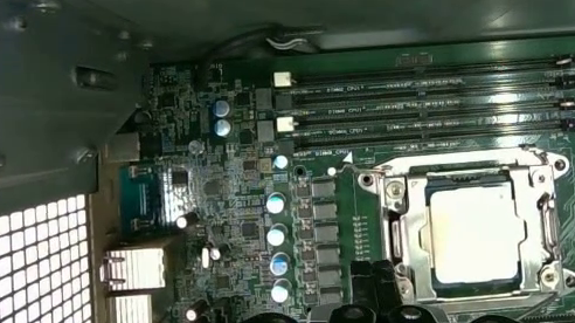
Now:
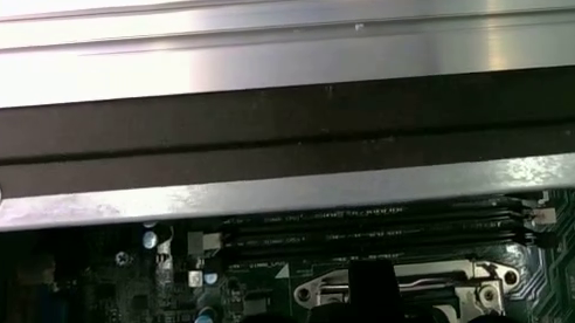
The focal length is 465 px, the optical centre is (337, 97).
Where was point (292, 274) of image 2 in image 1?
[356, 161]
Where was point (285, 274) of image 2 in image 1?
[349, 161]
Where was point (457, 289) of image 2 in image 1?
[512, 173]
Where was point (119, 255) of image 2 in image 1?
[192, 145]
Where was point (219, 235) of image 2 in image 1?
[291, 120]
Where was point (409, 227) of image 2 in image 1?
[466, 117]
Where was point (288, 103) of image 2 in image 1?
moved
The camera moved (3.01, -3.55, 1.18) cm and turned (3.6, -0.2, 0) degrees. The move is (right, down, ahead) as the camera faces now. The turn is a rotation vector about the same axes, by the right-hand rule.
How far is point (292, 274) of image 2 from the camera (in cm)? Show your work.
Same point in image 1: (356, 161)
Lens distortion: small
With the camera's turn undone = (356, 161) rotated by (-3.6, 0.2, 0) degrees = (358, 191)
Disparity in y = 191 - 274 = -83 px
Pixels from centre = 191 - 97 = 94 px
Depth = (focal length * move down - pixels from centre * move ahead) / disparity = (465 * (-3.55) - 94 * 1.18) / (-83) = (-1650.75 - 110.92) / (-83) = -1761.67 / (-83) = 21.2 cm
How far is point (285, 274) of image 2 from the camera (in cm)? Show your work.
Same point in image 1: (349, 161)
Lens distortion: small
With the camera's turn undone = (349, 161) rotated by (-3.6, 0.2, 0) degrees = (351, 191)
Disparity in y = 191 - 274 = -83 px
Pixels from centre = 191 - 97 = 94 px
Depth = (focal length * move down - pixels from centre * move ahead) / disparity = (465 * (-3.55) - 94 * 1.18) / (-83) = (-1650.75 - 110.92) / (-83) = -1761.67 / (-83) = 21.2 cm
